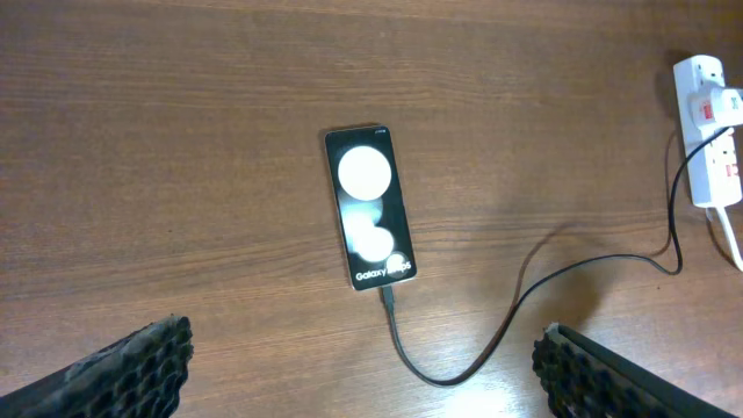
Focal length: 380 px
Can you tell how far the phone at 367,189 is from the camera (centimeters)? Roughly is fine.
Around 40 cm.
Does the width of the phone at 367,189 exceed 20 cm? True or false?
False.
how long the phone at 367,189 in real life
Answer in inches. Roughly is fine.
Looks like 7 in.
